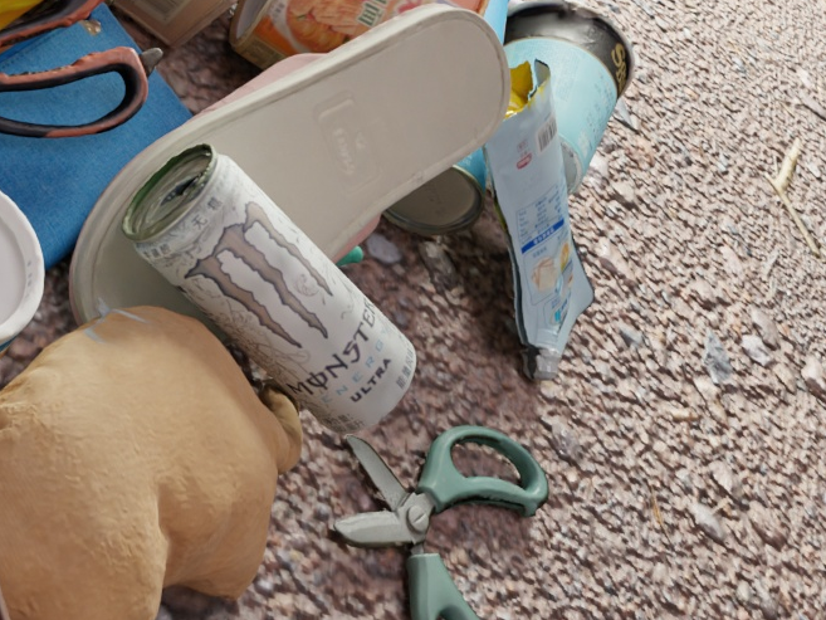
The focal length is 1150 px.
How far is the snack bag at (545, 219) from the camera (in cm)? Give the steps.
Edges: (512, 73), (563, 351)
Actual span: about 17.6 cm
Apparent span = sqrt((563 - 512)^2 + (351 - 73)^2) = 283 px
Distance from the camera = focal length * actual span / apparent span = 1150 * 17.6 / 283 = 71.5 cm
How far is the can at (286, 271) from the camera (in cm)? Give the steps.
Edges: (151, 175), (388, 413)
Actual span: about 15.3 cm
Apparent span = sqrt((388 - 151)^2 + (413 - 175)^2) = 336 px
Distance from the camera = focal length * actual span / apparent span = 1150 * 15.3 / 336 = 52.4 cm
